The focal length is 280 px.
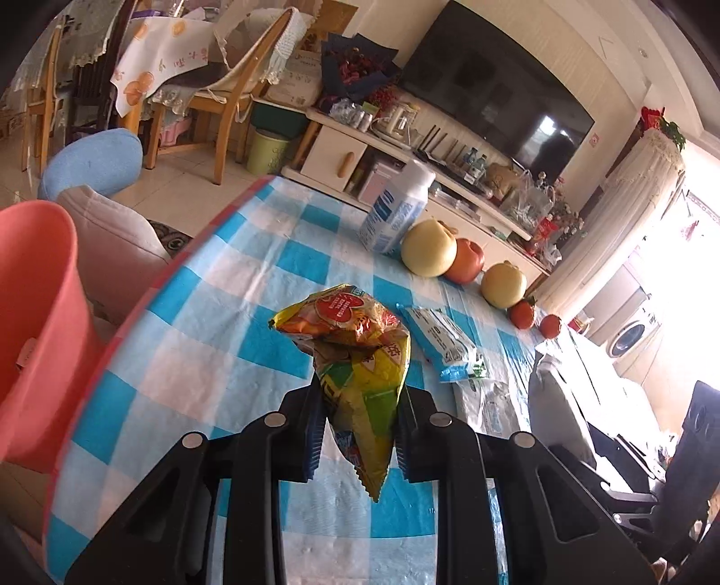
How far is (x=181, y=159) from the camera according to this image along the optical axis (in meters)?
1.134

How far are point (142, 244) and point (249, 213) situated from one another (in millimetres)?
138

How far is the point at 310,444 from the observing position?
0.072 m

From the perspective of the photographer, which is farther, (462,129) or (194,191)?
(462,129)

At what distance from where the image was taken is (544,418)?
0.125 metres

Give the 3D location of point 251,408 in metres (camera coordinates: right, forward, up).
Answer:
(-0.073, 0.163, -0.073)

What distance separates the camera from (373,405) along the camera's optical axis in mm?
89

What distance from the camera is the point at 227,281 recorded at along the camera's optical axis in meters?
0.225

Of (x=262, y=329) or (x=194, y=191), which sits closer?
(x=262, y=329)

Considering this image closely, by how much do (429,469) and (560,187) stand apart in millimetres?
2130

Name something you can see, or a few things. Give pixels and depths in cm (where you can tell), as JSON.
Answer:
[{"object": "blue-and-white packet", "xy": [443, 341], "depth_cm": 25.9}, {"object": "flat white sachet", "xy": [490, 405], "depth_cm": 25.2}, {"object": "worktop", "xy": [216, 315], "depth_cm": 19.6}, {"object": "washing machine", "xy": [635, 333]}, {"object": "yellow snack wrapper", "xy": [355, 355], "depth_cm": 9.7}]

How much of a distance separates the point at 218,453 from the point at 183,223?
107.8cm

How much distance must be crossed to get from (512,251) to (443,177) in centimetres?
65.8

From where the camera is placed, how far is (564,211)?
148.4 cm

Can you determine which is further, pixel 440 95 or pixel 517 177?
pixel 517 177

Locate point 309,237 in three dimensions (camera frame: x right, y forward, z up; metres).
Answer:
(-0.064, 0.332, 0.074)

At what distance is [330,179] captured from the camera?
1.298 meters

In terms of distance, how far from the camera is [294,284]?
26.4 centimetres
